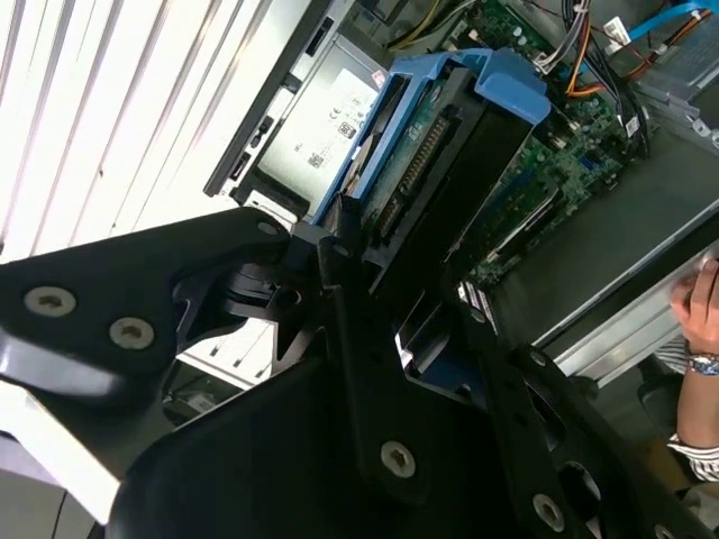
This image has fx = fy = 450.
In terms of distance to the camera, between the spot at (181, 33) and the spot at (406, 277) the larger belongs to the spot at (181, 33).
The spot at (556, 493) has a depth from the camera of 7.2 cm.
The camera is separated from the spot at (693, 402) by 69.6 cm.
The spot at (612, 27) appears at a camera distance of 37.9 cm.
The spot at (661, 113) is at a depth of 39.7 cm.
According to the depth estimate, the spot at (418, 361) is 12.7 cm from the camera.
